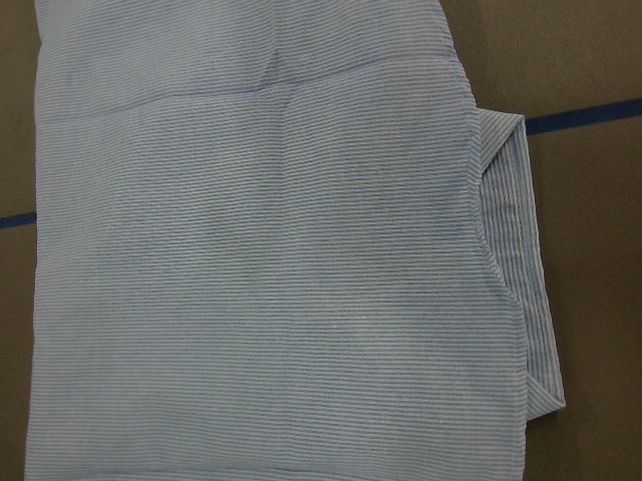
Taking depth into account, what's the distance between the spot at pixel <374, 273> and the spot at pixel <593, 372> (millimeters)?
Best guess: 132 mm.
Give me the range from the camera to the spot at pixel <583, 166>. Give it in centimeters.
26.3 cm from the camera.
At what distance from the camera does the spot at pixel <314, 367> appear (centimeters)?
Close to 29.1 cm.
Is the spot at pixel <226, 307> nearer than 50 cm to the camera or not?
Yes
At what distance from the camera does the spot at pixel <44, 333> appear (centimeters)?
Estimated at 36.8 cm.
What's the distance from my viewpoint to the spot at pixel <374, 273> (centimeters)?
The depth is 28.4 cm.
